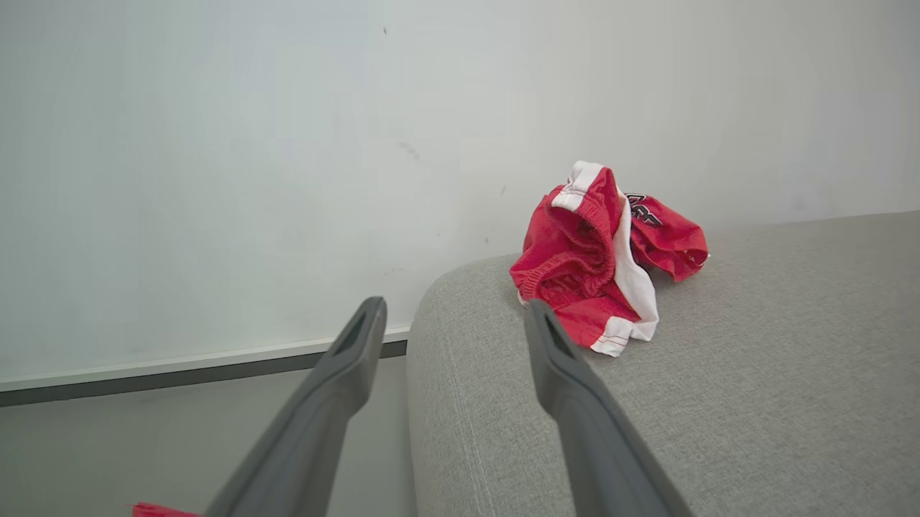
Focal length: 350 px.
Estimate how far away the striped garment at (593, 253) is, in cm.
30.8
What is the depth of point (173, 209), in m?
0.54
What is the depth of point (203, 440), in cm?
60.6
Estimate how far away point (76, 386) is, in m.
0.66
